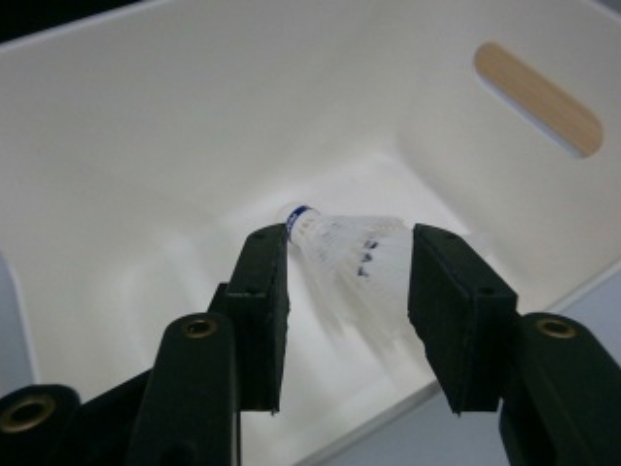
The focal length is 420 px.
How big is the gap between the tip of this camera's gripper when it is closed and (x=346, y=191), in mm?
191

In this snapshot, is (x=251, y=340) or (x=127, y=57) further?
(x=127, y=57)

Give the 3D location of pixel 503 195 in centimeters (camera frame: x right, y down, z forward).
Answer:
(11.8, -2.3, 25.7)

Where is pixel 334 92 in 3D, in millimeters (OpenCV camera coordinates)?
(15, -88, 262)

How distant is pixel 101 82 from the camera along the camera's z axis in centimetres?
18.6

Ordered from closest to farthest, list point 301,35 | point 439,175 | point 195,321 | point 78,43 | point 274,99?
1. point 195,321
2. point 78,43
3. point 301,35
4. point 274,99
5. point 439,175

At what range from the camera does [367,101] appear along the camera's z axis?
27.9cm

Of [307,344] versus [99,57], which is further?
[307,344]

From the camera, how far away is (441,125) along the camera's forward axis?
0.28 metres

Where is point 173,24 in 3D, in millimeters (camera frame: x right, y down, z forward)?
(-59, -91, 183)

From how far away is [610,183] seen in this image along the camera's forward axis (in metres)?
0.20

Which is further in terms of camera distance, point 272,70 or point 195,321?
point 272,70

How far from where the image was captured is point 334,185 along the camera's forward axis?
11.87 inches

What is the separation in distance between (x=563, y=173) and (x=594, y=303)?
0.09 m

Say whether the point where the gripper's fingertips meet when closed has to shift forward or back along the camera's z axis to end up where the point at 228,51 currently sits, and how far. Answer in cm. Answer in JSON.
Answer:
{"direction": "forward", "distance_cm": 9.5}

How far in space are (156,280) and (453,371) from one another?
0.22m

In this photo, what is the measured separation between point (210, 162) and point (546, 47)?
0.18 meters

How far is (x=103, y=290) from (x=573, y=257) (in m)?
0.27

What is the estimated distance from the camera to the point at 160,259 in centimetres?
26.6

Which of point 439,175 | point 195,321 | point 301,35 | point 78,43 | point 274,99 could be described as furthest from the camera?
point 439,175

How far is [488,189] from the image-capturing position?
0.27 m

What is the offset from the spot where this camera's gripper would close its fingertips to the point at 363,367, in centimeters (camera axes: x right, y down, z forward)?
(2.0, 6.8, 12.0)

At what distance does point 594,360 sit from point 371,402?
176 millimetres

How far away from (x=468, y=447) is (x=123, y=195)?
8.93 inches

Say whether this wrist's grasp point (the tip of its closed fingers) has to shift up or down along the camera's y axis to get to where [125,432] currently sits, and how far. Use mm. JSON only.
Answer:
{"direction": "down", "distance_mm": 23}

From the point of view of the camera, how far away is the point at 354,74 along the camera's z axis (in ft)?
0.85

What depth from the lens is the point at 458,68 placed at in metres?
0.25
